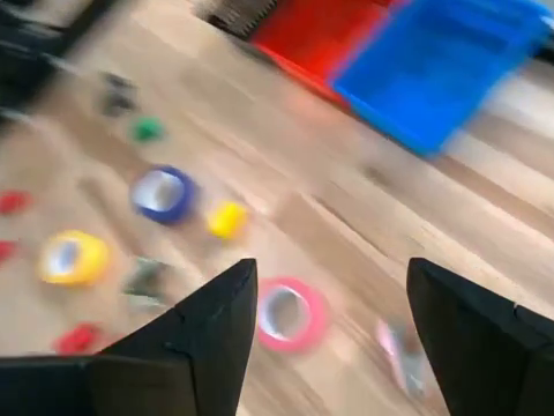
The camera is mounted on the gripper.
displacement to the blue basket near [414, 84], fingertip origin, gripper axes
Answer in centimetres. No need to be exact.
Right 10 cm / up 4 cm / forward 30 cm.

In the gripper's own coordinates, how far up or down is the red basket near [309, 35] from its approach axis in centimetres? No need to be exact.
Up 9 cm.

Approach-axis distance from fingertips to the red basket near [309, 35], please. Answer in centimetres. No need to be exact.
38 cm.

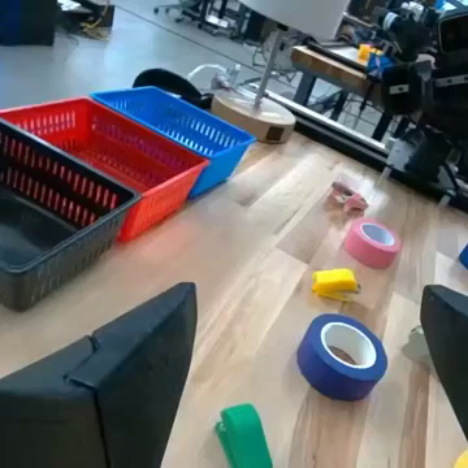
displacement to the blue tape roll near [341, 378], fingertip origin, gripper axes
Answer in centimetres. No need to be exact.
Right 4 cm / down 13 cm / forward 14 cm.

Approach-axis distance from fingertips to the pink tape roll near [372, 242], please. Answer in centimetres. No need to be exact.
33 cm.

